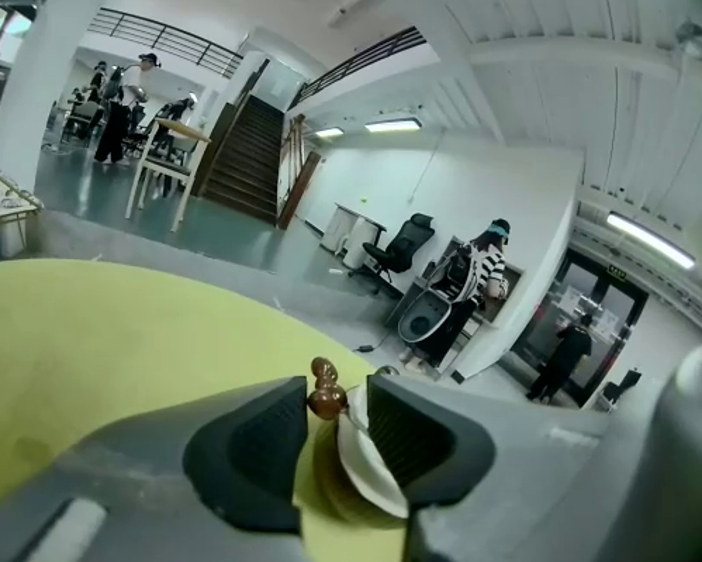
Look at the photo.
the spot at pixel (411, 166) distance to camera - 2.82 m
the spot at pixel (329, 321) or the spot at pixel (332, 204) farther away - The spot at pixel (332, 204)
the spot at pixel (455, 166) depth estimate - 2.34 m
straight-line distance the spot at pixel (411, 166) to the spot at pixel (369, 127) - 0.95 m
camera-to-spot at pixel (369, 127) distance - 2.86 m
